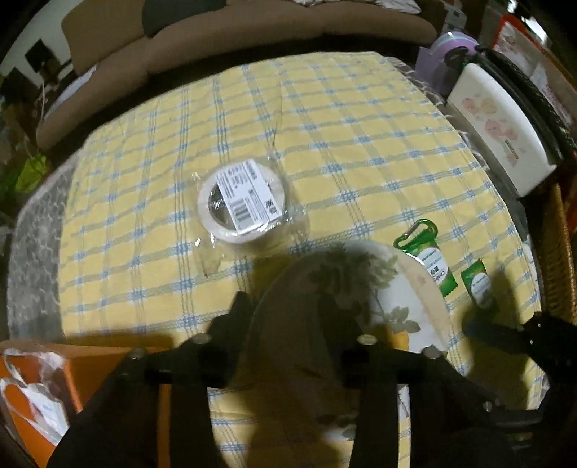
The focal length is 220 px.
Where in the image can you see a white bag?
(32, 400)

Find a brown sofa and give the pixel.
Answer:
(252, 40)

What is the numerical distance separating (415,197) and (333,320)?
0.483ft

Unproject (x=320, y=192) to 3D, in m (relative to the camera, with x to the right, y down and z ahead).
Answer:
(0.030, -0.040, 0.180)

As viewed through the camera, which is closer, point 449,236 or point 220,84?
point 449,236

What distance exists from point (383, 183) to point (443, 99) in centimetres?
23.5

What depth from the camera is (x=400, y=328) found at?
0.132m

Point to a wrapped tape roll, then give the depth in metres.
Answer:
(242, 205), 0.148 metres

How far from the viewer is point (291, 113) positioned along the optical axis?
217 millimetres

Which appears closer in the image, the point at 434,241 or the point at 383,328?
the point at 383,328

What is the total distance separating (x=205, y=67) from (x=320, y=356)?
34.43 inches

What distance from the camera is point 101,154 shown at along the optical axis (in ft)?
0.755

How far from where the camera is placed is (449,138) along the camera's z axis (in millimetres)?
199

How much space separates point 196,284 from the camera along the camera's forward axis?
0.160 m

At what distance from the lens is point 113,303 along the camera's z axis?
0.516 feet

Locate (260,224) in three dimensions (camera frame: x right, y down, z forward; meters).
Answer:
(-0.015, -0.010, 0.143)

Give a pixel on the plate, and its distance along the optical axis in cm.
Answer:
(400, 306), 13.8 cm

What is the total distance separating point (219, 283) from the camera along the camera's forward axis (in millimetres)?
159

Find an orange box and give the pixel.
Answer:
(94, 364)

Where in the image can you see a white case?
[501, 133]

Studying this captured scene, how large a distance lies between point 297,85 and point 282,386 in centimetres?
32.0

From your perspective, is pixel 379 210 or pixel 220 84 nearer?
pixel 379 210

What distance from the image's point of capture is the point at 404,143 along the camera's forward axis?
0.197m
